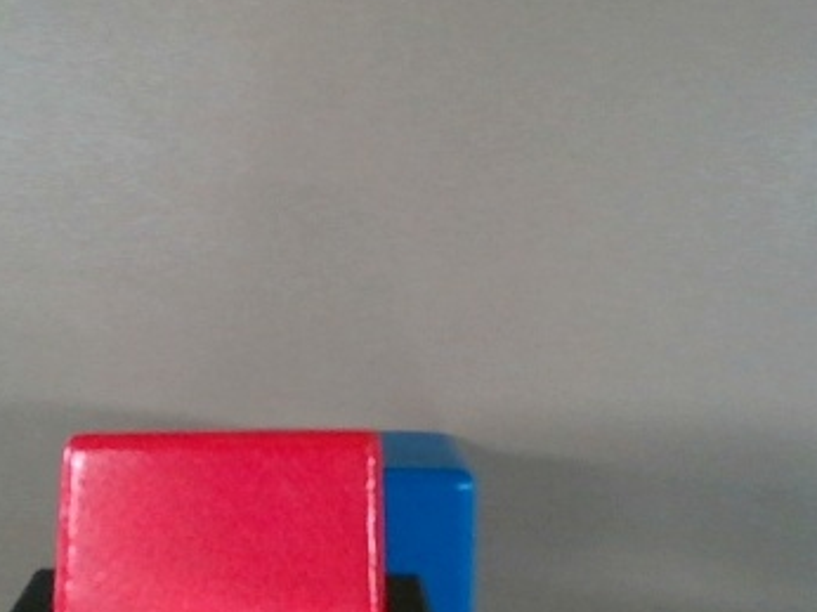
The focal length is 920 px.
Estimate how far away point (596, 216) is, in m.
0.228
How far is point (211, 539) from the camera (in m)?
0.134
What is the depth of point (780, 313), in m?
0.226
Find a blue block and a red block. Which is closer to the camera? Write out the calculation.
Blue block: pixel (426, 478), depth ≈ 18.4 cm
Red block: pixel (218, 606), depth ≈ 13.1 cm
Compare the depths: 13.1 < 18.4
Closer: red block
